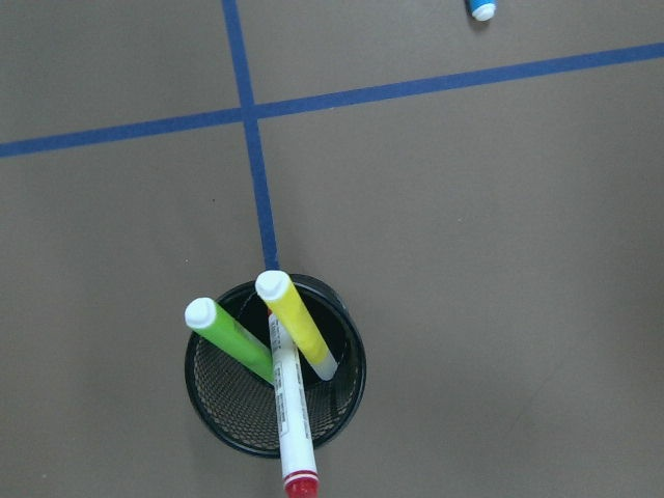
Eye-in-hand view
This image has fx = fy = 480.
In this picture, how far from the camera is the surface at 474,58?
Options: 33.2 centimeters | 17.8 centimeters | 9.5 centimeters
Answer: 33.2 centimeters
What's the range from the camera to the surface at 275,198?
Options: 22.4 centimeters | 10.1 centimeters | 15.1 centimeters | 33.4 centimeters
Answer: 33.4 centimeters
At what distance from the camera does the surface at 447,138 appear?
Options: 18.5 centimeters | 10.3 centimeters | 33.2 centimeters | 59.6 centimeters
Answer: 33.2 centimeters
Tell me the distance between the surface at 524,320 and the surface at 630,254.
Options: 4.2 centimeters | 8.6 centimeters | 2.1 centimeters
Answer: 8.6 centimeters
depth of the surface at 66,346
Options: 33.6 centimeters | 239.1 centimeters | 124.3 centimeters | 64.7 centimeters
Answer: 33.6 centimeters
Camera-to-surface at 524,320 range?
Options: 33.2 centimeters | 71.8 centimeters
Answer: 33.2 centimeters
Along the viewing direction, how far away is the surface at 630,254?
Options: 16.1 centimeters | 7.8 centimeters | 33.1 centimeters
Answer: 33.1 centimeters
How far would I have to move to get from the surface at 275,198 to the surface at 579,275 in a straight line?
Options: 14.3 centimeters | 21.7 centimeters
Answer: 21.7 centimeters
